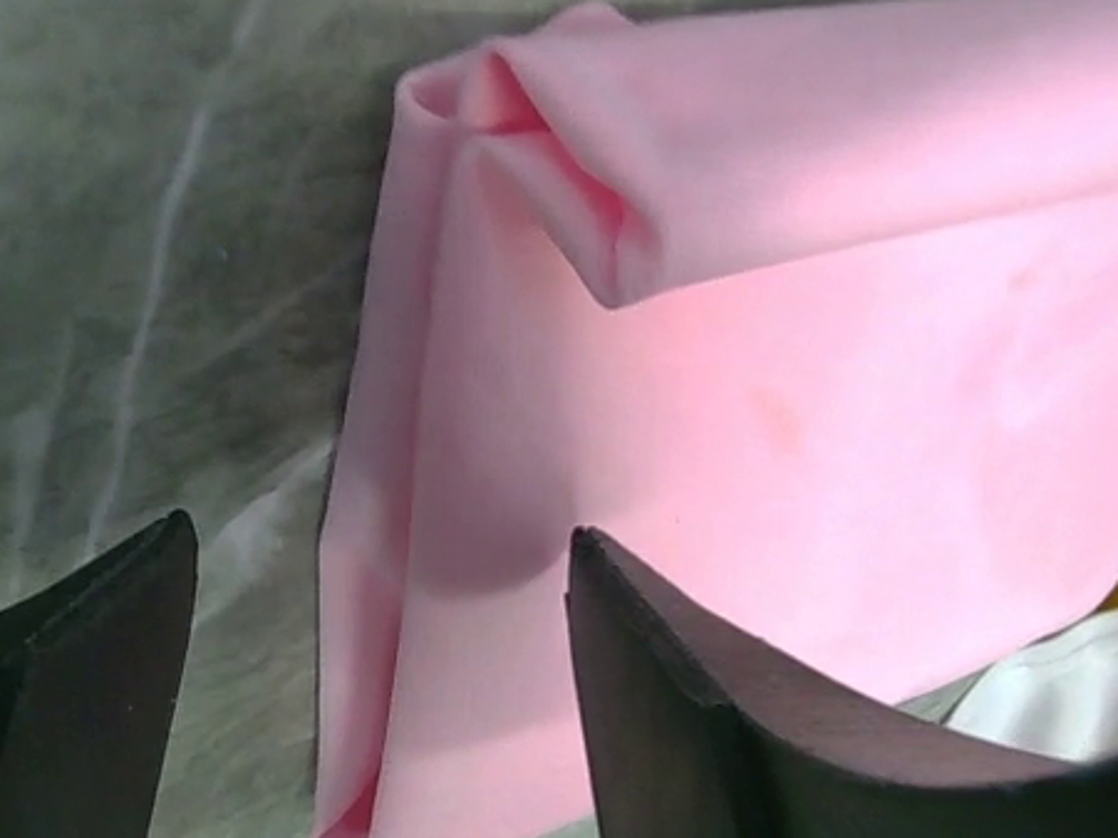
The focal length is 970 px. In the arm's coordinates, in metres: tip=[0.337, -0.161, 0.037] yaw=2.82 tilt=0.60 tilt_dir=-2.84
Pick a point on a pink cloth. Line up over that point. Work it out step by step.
Pink cloth: at (821, 301)
Going straight down, the gripper lands at: (307, 457)
Gap right in the picture ≈ 0.089 m
Gap up in the picture ≈ 0.023 m
Picture right, in the arm's axes = (cos(yaw), sin(yaw)) = (cos(2.82), sin(2.82)) = (-0.949, 0.316)
Picture up, in the arm's axes = (-sin(yaw), cos(yaw)) = (-0.316, -0.949)
Move = gap right × picture right + gap up × picture up = 0.089 × (-0.949, 0.316) + 0.023 × (-0.316, -0.949) = (-0.092, 0.006) m
Target = tip + move = (0.337, -0.161) + (-0.092, 0.006) = (0.245, -0.155) m
Length of the move = √((-0.092)² + 0.006²) = 0.092 m
Lined up before the move (within 0.02 m)? 0.092 ≥ 0.02, so no
